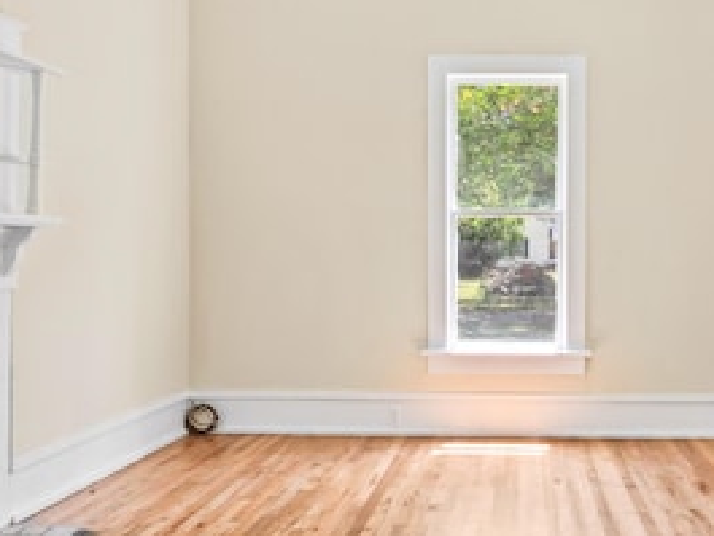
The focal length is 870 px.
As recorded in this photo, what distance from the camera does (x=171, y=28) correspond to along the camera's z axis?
17.0 ft

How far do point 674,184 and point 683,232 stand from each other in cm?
29

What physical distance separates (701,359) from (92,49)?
363cm

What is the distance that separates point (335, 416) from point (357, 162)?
1.49 meters

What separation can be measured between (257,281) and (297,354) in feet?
1.62

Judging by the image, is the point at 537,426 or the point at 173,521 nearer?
the point at 173,521

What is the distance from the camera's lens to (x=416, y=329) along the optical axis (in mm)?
5198

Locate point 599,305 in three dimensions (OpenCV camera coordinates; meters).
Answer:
(1.43, 0.22, 5.00)

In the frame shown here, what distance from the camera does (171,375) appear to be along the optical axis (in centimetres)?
523

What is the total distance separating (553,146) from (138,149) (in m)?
2.30

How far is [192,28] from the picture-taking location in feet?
17.7

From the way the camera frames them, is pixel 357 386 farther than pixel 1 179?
Yes

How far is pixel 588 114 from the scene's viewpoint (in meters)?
4.95

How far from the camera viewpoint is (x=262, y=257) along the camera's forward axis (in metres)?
5.36

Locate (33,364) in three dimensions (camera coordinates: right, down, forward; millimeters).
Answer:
(-1289, 388, 3919)

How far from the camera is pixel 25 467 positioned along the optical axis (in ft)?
12.7

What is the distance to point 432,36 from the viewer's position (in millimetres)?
5109

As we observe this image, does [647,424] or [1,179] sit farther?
[647,424]

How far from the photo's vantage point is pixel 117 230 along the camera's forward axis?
4.60 m

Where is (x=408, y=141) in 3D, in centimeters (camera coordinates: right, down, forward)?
(32, -75, 516)

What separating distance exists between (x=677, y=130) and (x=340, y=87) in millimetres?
2013
